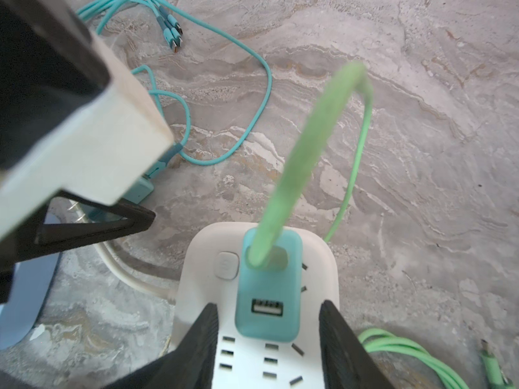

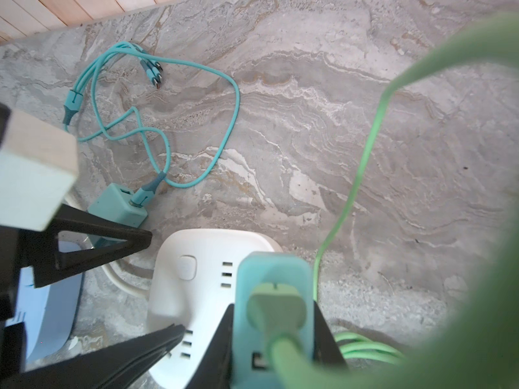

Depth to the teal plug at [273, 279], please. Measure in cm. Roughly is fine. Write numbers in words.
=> Seven centimetres
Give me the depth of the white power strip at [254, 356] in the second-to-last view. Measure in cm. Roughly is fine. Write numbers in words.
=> Twelve centimetres
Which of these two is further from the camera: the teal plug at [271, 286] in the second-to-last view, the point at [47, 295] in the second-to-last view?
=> The point at [47, 295] in the second-to-last view
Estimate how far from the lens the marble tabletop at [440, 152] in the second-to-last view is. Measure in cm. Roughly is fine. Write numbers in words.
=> Seventeen centimetres
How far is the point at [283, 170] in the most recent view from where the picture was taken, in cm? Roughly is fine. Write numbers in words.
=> Eighteen centimetres
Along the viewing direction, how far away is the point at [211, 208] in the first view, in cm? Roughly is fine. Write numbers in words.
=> Eighteen centimetres
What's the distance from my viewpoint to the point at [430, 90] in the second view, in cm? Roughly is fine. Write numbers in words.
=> Sixteen centimetres
